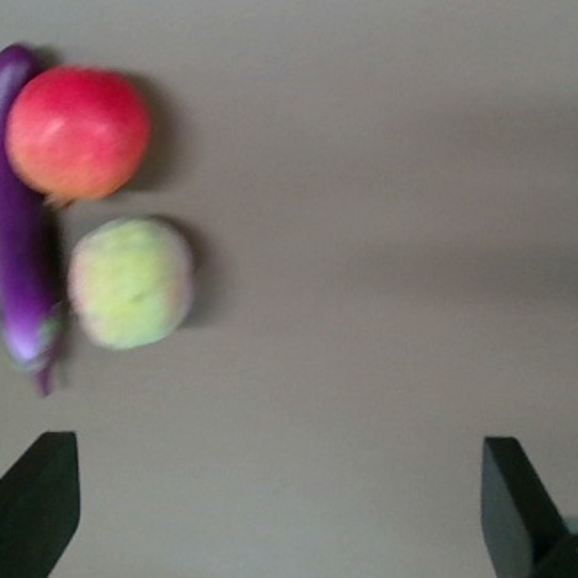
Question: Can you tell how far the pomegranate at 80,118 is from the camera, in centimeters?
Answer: 37.5 centimeters

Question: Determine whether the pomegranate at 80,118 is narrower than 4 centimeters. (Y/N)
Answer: N

